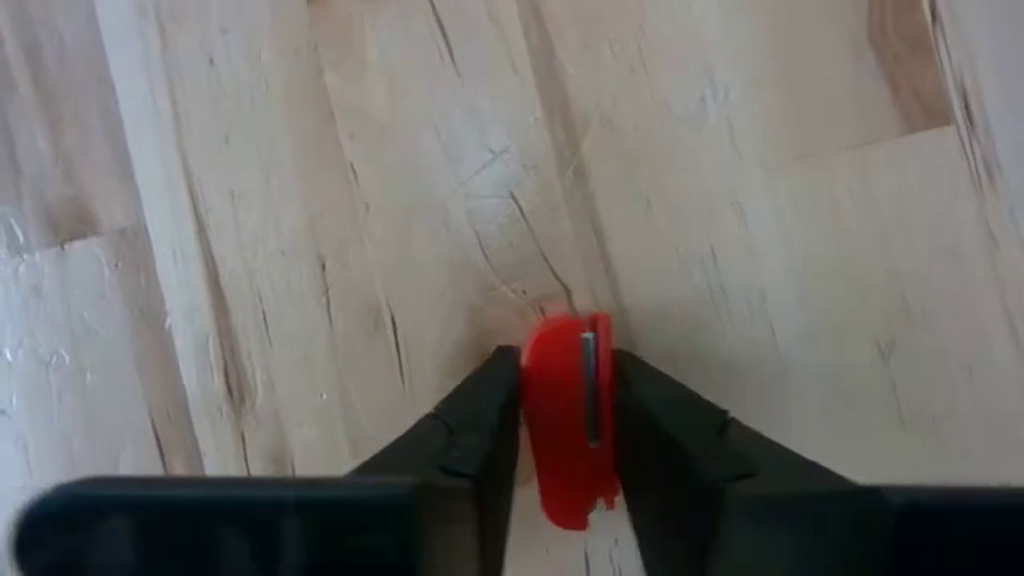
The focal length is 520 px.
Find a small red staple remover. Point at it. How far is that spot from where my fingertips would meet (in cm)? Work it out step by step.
Where the fingertips would meet: at (563, 382), depth ≈ 11.0 cm
Small red staple remover: at (572, 420), depth ≈ 9.7 cm
Forward = object depth − fingertip depth = 9.7 − 11.0 = -1.3 cm
Right of the fingertips ≈ 0.0 cm
Down from the fingertips ≈ 0.5 cm
Distance = √(forward² + right² + down²) = √((-1.3)² + 0.0² + 0.5²) = 1.4 cm
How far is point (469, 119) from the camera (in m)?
0.11
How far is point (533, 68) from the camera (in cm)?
10.7
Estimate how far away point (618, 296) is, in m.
0.11
